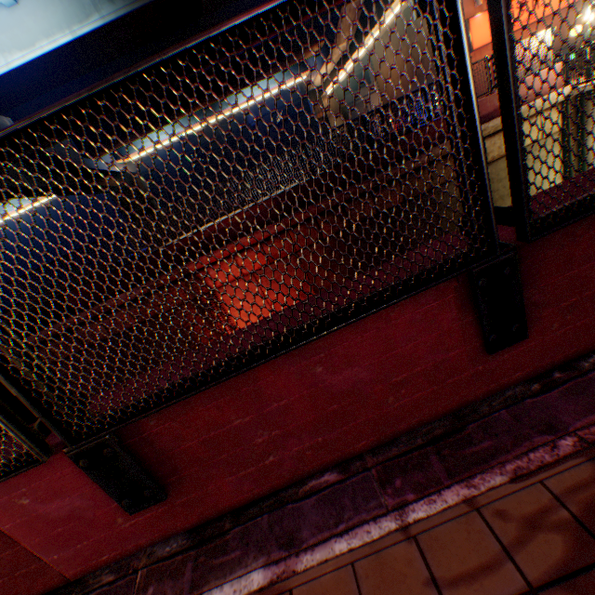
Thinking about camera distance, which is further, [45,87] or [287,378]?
[45,87]

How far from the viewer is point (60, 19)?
9.15 m

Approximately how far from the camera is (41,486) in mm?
1709

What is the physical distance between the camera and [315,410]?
5.88ft

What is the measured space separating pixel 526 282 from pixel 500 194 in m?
13.8

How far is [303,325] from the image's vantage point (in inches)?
54.6

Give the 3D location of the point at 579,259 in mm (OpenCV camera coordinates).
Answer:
(1589, -212, 1676)

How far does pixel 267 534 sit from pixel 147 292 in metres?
11.6

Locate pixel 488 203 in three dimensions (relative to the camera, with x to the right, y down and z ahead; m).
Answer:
(0.81, -0.40, 1.25)

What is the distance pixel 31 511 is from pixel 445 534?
2.33 meters

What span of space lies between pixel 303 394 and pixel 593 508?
140 cm

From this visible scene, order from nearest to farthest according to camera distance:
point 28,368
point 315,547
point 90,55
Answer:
point 28,368 → point 315,547 → point 90,55

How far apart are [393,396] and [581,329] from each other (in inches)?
49.2

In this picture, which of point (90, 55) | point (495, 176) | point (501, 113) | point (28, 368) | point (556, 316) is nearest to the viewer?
point (501, 113)

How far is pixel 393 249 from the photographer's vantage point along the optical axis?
42.0 feet

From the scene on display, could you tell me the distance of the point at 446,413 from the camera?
195 cm

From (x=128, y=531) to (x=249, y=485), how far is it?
0.83 m

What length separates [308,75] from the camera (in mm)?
25281

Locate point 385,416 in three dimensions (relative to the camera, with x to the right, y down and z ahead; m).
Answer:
(0.56, 0.75, 1.89)

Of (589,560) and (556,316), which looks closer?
(589,560)

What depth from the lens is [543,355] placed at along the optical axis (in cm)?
189

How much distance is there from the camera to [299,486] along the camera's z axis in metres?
1.93

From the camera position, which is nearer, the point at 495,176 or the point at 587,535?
the point at 587,535
